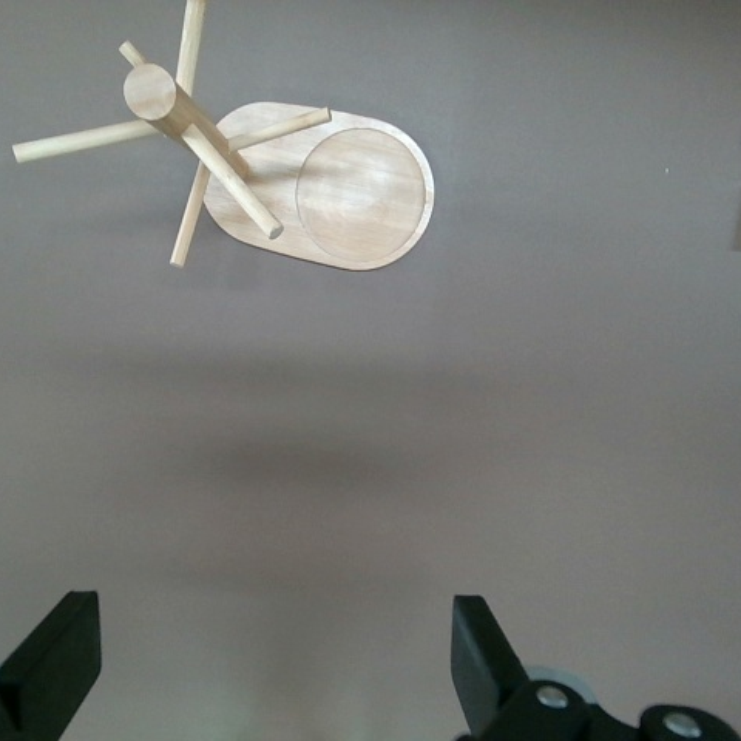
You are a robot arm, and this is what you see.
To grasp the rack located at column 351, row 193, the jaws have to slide right.
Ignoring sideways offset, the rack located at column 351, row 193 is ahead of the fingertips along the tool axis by 395 mm.
